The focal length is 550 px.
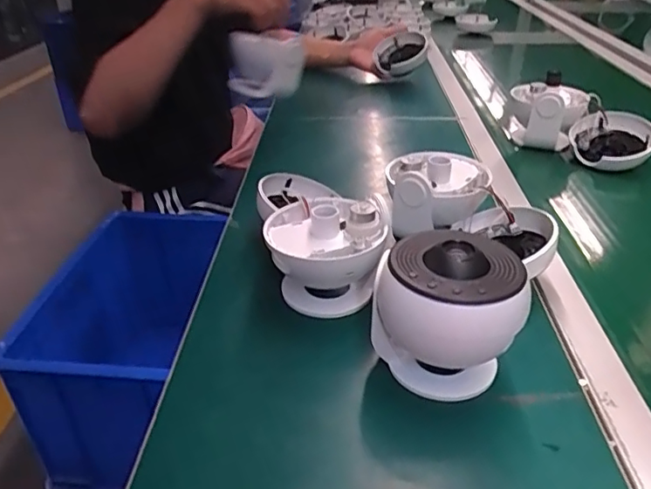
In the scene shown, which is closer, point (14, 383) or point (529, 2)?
point (14, 383)

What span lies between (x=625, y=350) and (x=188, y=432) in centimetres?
104.4

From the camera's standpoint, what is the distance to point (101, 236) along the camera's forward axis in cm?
103.9

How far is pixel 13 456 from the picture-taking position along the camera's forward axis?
108.7 centimetres

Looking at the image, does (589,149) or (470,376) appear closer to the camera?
(470,376)

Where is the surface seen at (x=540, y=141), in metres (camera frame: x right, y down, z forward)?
(0.333, -0.160, 0.856)

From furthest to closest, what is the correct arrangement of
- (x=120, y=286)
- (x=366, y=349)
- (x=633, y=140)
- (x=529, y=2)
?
(x=529, y=2) > (x=120, y=286) > (x=633, y=140) > (x=366, y=349)

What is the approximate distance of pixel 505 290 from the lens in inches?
15.60

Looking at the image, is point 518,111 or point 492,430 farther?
point 518,111

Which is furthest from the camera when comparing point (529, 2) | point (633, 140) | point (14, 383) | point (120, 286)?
point (529, 2)

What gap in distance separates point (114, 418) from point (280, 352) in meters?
0.385

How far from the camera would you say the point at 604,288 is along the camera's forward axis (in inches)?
46.11

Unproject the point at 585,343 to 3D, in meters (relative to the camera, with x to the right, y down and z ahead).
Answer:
(0.236, 0.090, 0.502)

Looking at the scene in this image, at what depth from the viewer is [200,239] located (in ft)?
3.529

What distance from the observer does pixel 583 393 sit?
451 millimetres

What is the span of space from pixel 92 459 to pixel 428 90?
0.951m

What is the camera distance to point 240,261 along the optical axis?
619mm

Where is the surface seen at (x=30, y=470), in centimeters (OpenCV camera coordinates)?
(-57.1, 43.6, 106.9)

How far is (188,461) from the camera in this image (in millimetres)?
416

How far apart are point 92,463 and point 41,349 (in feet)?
0.611

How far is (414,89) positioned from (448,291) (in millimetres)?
879

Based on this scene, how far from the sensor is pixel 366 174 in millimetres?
905

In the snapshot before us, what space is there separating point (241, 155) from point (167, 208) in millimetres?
192
